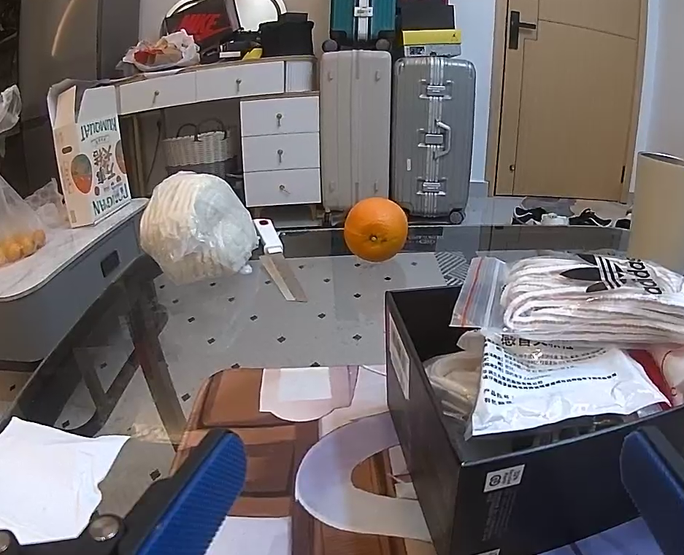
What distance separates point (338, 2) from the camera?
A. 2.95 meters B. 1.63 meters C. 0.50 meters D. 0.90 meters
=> B
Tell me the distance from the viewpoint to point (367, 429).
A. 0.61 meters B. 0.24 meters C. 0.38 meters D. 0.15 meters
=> B
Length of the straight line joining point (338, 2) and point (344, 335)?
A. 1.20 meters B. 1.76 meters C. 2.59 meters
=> B
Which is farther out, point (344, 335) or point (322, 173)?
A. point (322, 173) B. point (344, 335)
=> A
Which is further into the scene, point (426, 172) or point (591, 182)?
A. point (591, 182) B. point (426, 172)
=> A
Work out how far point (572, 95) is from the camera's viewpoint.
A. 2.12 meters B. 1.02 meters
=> A
